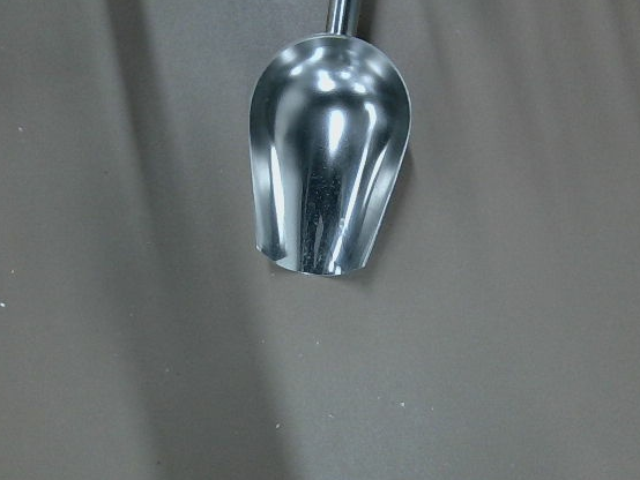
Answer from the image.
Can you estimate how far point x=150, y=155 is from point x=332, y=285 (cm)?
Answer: About 14.9 centimetres, straight-line.
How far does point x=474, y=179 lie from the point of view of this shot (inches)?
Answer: It's 13.8 inches away.
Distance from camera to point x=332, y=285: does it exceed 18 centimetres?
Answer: Yes
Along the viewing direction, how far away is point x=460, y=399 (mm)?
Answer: Roughly 352 millimetres.
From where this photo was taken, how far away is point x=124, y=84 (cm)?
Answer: The camera is 35.7 centimetres from point x=124, y=84.
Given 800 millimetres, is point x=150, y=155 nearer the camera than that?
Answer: Yes
